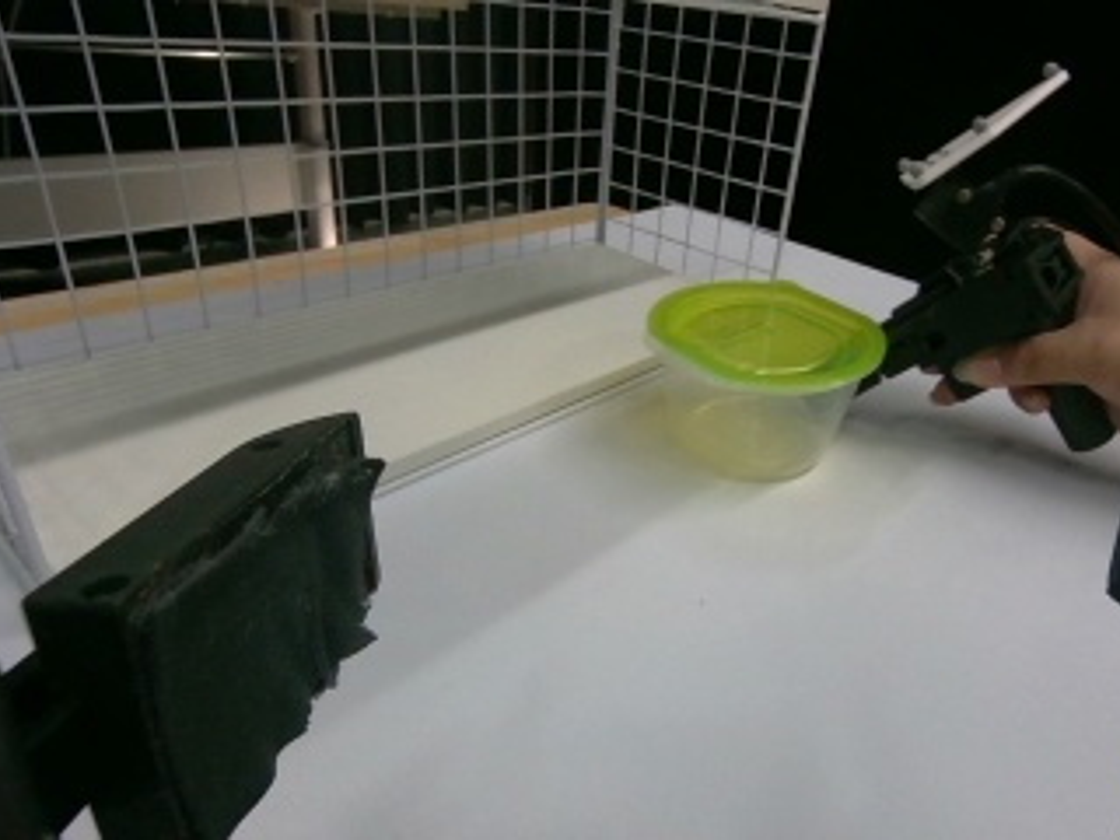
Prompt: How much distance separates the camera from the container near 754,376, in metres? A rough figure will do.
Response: Around 0.32 m.

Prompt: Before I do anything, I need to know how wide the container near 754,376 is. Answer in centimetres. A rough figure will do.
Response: I'd say 10 cm.

